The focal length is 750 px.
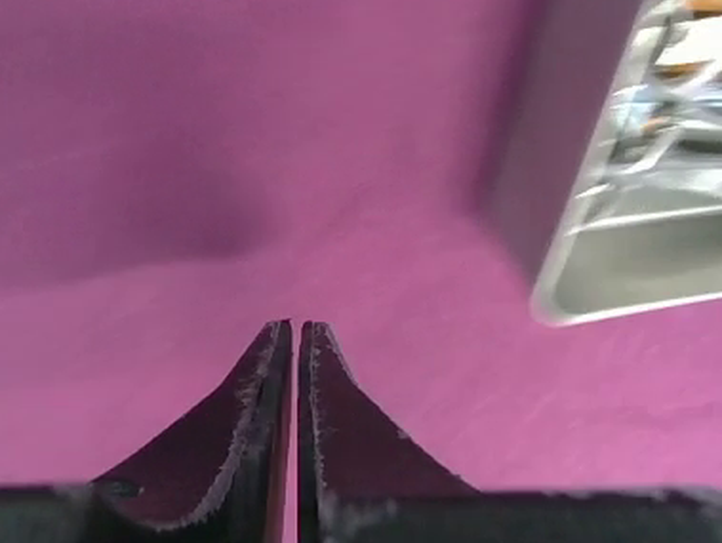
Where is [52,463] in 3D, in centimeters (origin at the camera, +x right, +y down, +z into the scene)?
(-8.1, 5.0, 19.5)

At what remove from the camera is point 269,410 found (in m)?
0.100

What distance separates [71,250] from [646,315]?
17.0 centimetres

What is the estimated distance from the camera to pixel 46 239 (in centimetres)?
14.4

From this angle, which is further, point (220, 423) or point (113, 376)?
point (113, 376)

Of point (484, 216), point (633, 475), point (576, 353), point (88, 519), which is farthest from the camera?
point (633, 475)

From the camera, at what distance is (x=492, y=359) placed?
223 mm

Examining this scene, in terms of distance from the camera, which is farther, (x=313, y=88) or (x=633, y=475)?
(x=633, y=475)

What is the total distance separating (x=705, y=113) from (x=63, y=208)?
0.139m

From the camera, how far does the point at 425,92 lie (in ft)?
0.483

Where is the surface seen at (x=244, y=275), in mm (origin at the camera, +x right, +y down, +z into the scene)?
(-26, 1, 168)

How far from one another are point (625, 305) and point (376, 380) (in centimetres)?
7.3

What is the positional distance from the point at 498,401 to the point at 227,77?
0.149 metres

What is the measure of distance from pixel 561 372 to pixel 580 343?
0.044ft

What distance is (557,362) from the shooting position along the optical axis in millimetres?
235

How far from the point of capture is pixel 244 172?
147mm

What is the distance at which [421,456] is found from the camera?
85mm

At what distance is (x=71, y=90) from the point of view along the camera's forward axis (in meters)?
0.124

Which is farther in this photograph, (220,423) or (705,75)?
(705,75)

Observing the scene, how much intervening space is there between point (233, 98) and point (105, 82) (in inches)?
0.90

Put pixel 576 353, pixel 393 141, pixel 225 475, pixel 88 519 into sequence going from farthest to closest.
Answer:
1. pixel 576 353
2. pixel 393 141
3. pixel 225 475
4. pixel 88 519

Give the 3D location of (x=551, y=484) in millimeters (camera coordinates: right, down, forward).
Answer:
(74, 83, 299)

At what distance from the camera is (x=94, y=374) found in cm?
17.6
